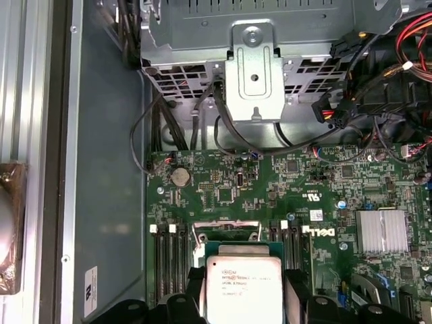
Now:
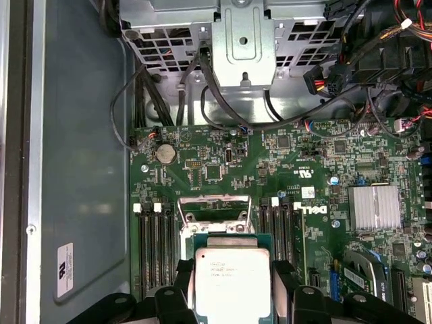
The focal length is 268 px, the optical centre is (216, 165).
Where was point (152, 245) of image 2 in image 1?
[167, 263]
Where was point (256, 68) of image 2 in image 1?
[267, 103]
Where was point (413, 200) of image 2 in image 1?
[420, 224]
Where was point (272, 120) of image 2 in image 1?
[282, 145]
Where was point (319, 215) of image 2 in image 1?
[327, 238]
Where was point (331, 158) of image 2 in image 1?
[339, 183]
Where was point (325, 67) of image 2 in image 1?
[333, 94]
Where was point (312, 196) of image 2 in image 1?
[320, 218]
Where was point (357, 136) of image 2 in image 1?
[364, 161]
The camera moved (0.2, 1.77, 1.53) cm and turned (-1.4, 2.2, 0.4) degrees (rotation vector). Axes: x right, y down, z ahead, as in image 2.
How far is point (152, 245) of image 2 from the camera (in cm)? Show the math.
Match in image 1: (167, 263)
Lens distortion: small
With the camera's turn undone = (167, 263) rotated by (1.4, -2.2, -0.4) degrees = (157, 257)
Parallax in y = 257 - 245 = 12 px
Pixels from centre = 257 - 165 = 92 px
Depth = (focal length * move down - pixels from centre * move ahead) / parallax = (268 * 1.77 - 92 * 1.53) / 12 = (474.36 - 140.76) / 12 = 333.6 / 12 = 27.8 cm
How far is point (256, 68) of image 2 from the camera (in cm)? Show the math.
Match in image 1: (267, 103)
Lens distortion: small
With the camera's turn undone = (267, 103) rotated by (1.4, -2.2, -0.4) degrees = (256, 96)
Parallax in y = 96 - 68 = 28 px
Pixels from centre = 96 - 165 = -69 px
Depth = (focal length * move down - pixels from centre * move ahead) / parallax = (268 * 1.77 - (-69) * 1.53) / 28 = (474.36 - (-105.57)) / 28 = 579.93 / 28 = 20.7 cm
